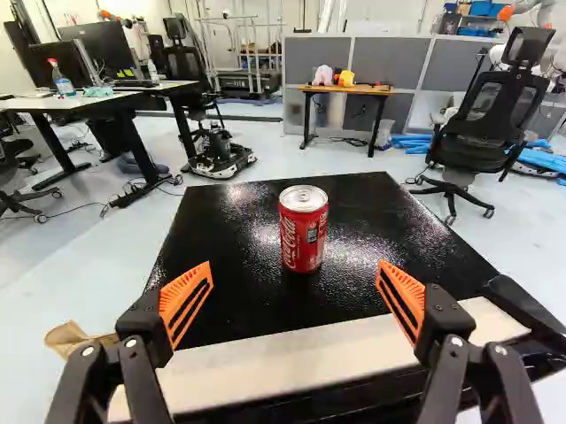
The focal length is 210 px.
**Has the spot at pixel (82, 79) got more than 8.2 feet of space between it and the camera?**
No

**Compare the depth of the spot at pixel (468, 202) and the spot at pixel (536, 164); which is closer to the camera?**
the spot at pixel (468, 202)

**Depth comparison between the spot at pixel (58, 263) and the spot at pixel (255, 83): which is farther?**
The spot at pixel (255, 83) sits farther back.

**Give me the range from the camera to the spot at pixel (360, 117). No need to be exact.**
Maybe 9 feet.

